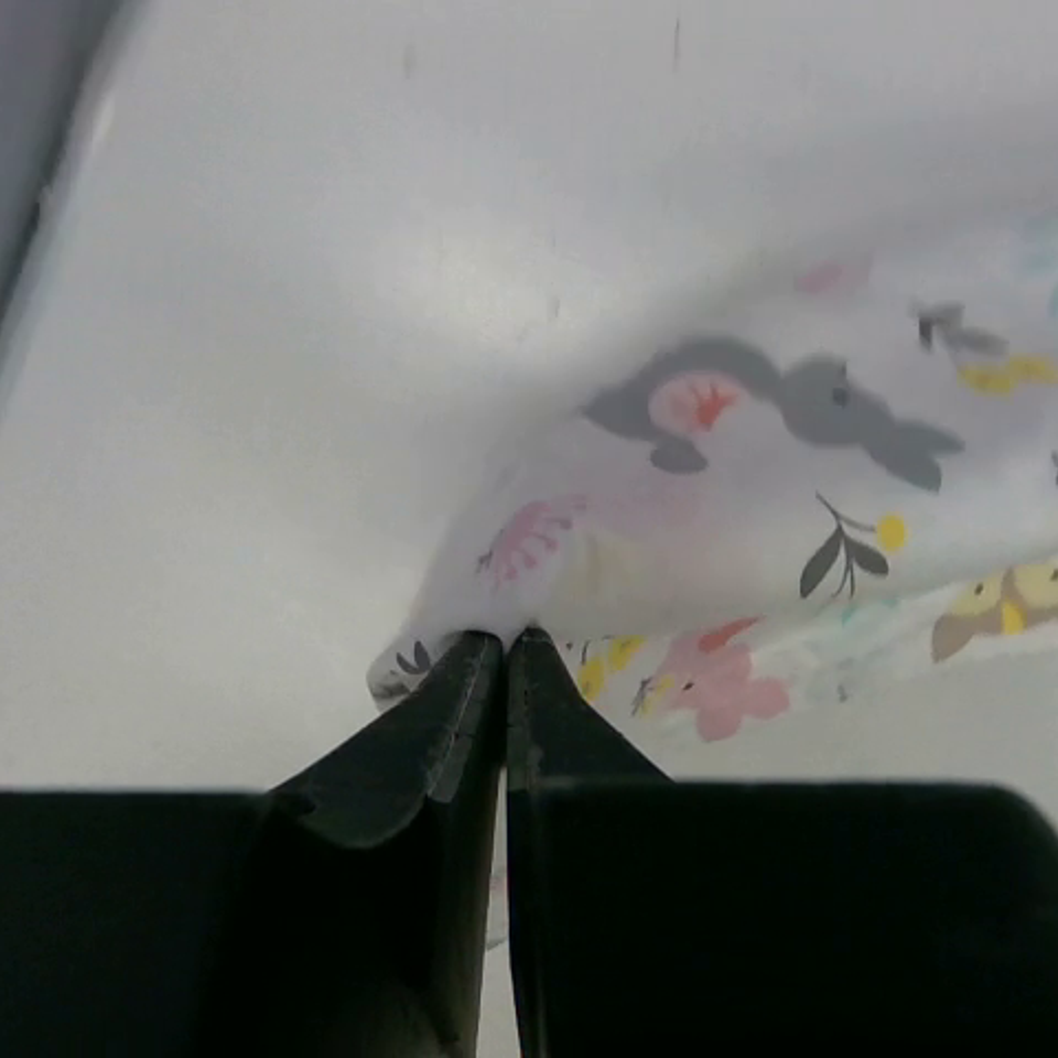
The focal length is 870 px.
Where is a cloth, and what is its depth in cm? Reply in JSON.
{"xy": [970, 446], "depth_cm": 34.5}
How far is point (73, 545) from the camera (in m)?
0.37
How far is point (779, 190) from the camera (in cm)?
34.8
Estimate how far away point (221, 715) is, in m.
0.39
